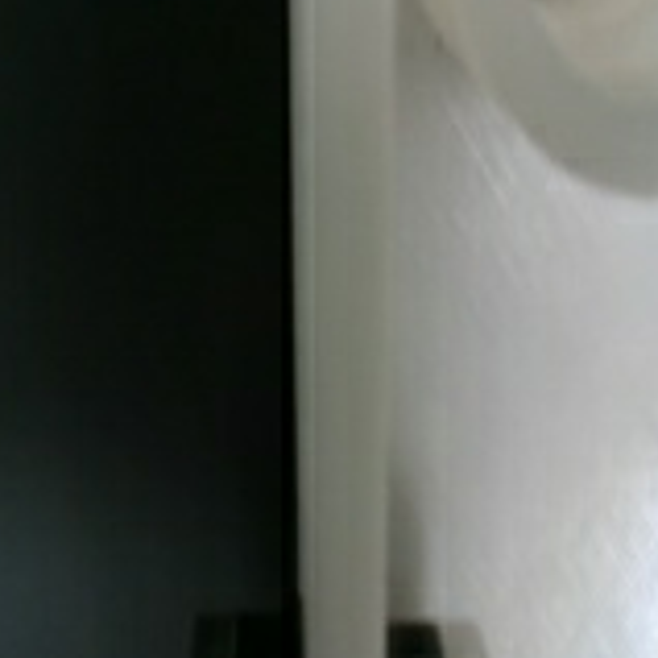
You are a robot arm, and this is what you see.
Input: Camera distance of point <14, 465>?
Output: Approximately 93 millimeters
Input: Distance of point <2, 498> from the lens?
Output: Approximately 94 millimeters
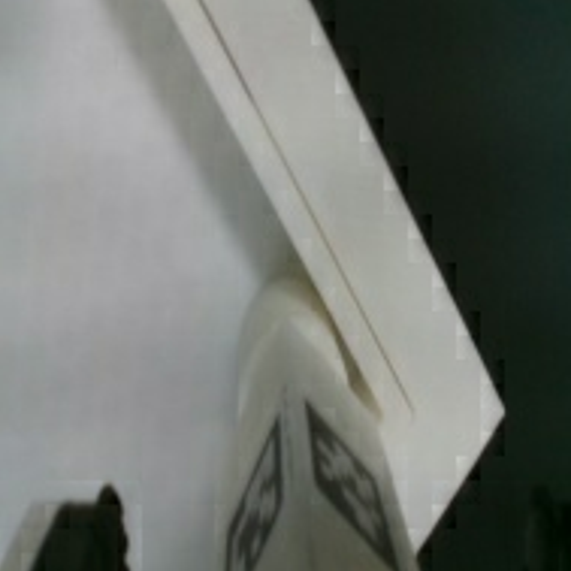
Input: Camera distance of point <339, 80>?
Output: Approximately 127 millimeters
Input: Distance of point <285, 348> from the lens?
Output: Approximately 116 millimeters
